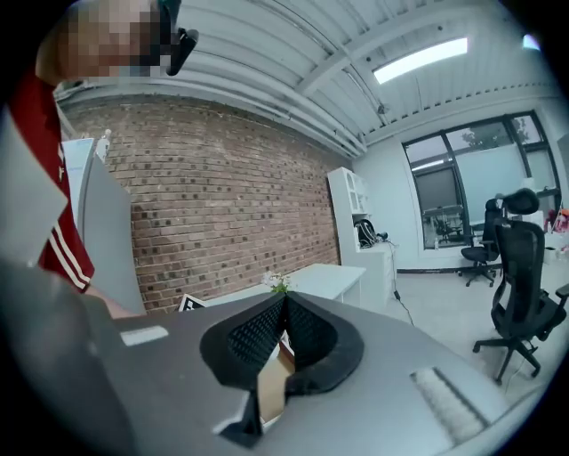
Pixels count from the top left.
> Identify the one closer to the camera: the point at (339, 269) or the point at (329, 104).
the point at (339, 269)
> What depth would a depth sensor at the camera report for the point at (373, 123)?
189 cm
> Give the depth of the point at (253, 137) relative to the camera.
121 cm
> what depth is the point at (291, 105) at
121 cm
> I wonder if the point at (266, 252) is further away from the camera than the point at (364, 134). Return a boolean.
false
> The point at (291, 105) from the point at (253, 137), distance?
60 cm
